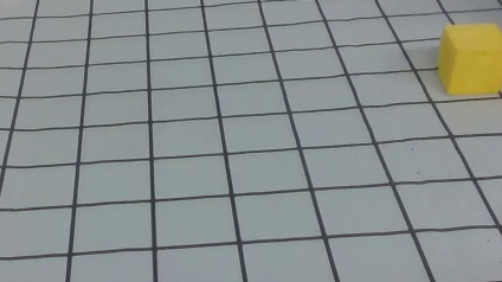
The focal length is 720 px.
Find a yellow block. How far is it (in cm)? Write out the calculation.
Location: (475, 50)
Edge pixels: (474, 25), (474, 93)
Size in the image = 93 − 25 = 68 px
Actual size ≈ 4.7 cm
Distance = focal length × actual size ÷ size in the image = 720 × 4.7 ÷ 68 = 49.8 cm
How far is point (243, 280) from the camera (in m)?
0.381
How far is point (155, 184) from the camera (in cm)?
44.2
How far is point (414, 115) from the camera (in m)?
0.486
